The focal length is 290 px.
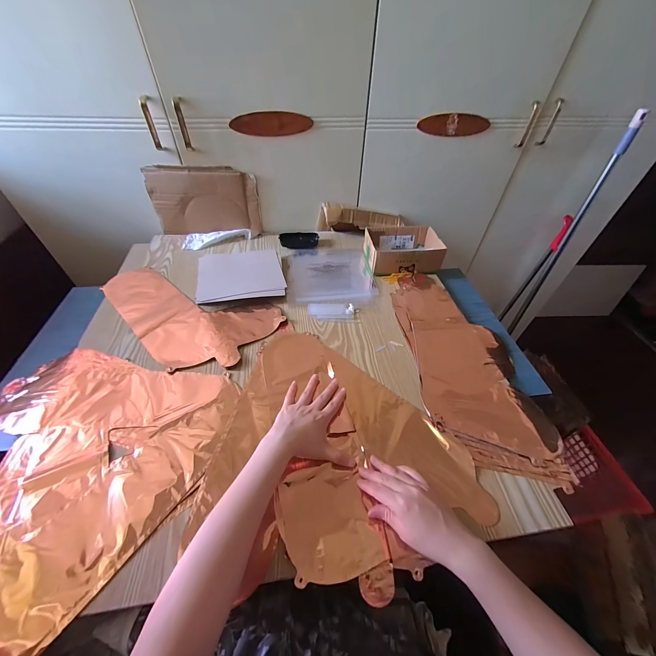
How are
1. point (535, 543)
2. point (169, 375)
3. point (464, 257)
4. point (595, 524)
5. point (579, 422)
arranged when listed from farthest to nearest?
point (464, 257)
point (579, 422)
point (535, 543)
point (595, 524)
point (169, 375)

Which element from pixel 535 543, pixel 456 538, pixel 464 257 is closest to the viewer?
pixel 456 538

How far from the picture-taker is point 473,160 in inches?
34.15

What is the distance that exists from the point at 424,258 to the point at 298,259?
335 mm

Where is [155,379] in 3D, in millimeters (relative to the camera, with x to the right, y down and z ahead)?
(-311, 92, 515)

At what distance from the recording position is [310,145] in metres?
0.755

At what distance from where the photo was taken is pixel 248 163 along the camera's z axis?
2.470 ft

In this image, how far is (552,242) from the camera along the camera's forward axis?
102.7 centimetres

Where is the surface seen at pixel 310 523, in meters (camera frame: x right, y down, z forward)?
(-0.022, 0.252, 0.369)

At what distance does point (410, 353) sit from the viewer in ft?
1.871

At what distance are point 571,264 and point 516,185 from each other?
19.96 inches

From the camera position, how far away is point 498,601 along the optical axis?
296 mm

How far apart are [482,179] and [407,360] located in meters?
0.706

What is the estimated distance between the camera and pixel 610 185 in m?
1.070

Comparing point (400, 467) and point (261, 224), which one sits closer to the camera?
point (400, 467)

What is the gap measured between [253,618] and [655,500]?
2448 millimetres

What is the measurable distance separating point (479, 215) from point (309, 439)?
0.946 m

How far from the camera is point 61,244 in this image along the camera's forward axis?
908 mm

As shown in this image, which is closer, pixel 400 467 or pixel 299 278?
pixel 400 467

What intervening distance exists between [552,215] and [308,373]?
1.060 m

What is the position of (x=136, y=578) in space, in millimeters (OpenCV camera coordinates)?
(-222, 290, 331)

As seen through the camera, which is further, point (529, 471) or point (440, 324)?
point (440, 324)

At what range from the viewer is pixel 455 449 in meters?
0.440
